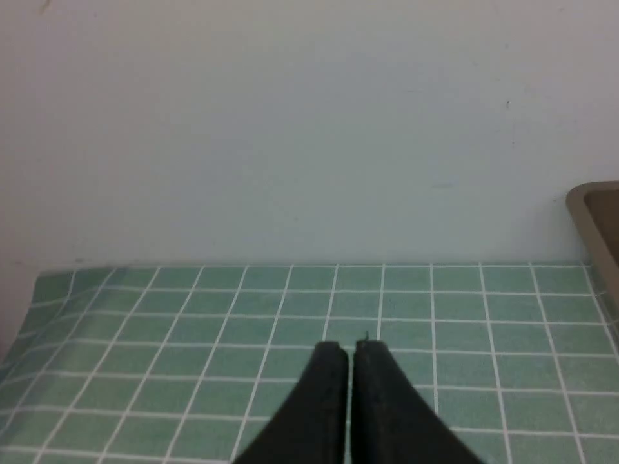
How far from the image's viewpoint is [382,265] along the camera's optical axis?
1.936 ft

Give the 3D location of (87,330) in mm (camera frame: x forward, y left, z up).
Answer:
(491, 183, -82)

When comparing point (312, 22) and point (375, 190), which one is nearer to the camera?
point (312, 22)

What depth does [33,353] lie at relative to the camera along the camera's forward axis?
465 millimetres

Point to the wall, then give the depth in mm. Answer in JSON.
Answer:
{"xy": [28, 232], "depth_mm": 661}

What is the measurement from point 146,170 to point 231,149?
0.094m

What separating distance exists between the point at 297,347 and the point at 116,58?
1.014ft

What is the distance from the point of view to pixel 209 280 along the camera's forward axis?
0.563 metres

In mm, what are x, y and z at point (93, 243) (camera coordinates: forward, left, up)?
(653, 236, -13)

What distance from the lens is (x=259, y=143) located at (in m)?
0.561

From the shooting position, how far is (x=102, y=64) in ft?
1.802

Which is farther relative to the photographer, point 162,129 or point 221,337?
point 162,129

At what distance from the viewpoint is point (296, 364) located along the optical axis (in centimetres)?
45.8

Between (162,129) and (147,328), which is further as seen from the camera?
(162,129)

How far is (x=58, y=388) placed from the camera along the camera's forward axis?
0.431 m

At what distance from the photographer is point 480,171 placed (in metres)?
0.536

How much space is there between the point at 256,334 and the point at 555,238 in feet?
0.993

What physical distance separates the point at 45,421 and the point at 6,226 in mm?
331
